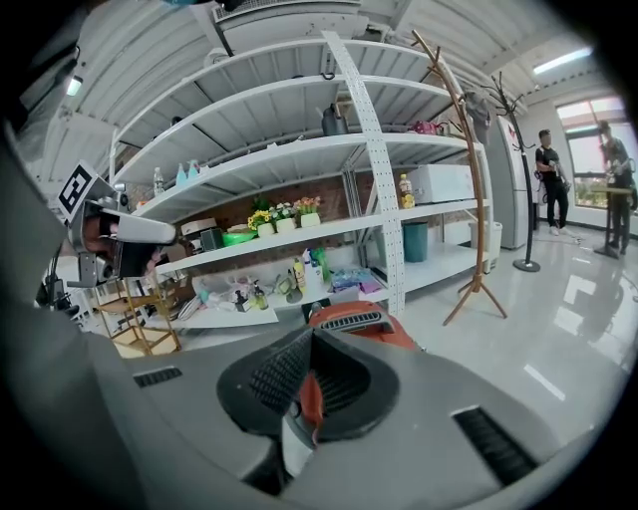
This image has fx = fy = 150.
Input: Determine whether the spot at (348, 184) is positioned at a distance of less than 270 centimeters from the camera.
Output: Yes.
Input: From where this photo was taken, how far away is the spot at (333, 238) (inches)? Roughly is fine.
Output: I'd say 54 inches.
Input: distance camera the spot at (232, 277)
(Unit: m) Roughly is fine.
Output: The depth is 1.19 meters.
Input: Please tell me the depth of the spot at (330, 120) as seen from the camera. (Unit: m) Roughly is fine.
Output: Somewhere near 0.63 meters.
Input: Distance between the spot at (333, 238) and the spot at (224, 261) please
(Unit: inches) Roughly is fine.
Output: About 44 inches.
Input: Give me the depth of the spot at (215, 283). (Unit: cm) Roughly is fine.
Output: About 139 centimeters.
